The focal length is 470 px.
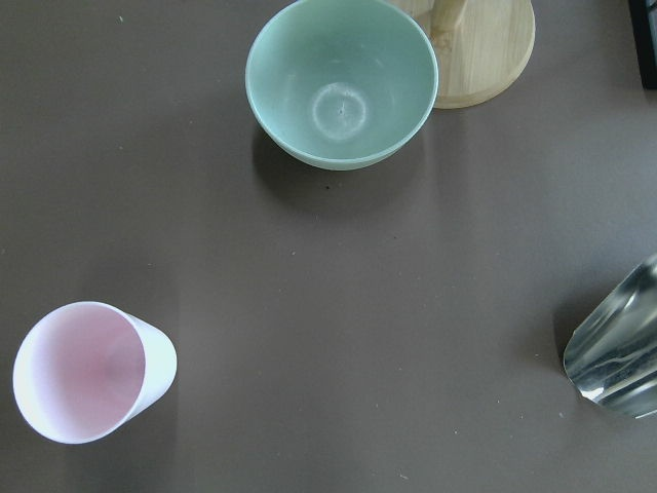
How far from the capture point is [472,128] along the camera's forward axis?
384mm

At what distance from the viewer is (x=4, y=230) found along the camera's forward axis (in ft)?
1.213

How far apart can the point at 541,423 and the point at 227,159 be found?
30.6cm

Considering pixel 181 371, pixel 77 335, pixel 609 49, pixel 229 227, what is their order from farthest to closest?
pixel 609 49 → pixel 229 227 → pixel 181 371 → pixel 77 335

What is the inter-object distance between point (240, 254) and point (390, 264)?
0.376 feet

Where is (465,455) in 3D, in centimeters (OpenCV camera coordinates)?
(9.5, 14.7, 33.1)

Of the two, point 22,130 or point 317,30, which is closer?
point 317,30

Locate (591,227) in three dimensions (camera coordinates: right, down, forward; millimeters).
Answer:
(202, -13, 365)

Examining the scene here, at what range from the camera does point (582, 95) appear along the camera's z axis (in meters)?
0.389

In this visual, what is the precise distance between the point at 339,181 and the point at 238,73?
0.127 meters

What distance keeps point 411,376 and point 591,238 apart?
17.5 centimetres

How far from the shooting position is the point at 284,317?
35.3cm

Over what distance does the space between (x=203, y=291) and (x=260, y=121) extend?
0.434 feet

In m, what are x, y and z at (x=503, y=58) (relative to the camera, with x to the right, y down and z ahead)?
(0.142, -0.152, 0.387)

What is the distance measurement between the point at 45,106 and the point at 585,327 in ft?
1.479

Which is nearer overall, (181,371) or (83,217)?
(181,371)

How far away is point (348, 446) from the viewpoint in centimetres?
33.3

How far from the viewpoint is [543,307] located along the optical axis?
35.2 cm

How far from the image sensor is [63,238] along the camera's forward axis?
0.368 metres

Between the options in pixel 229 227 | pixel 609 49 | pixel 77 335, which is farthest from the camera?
pixel 609 49

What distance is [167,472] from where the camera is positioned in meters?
0.331

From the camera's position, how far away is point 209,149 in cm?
38.2
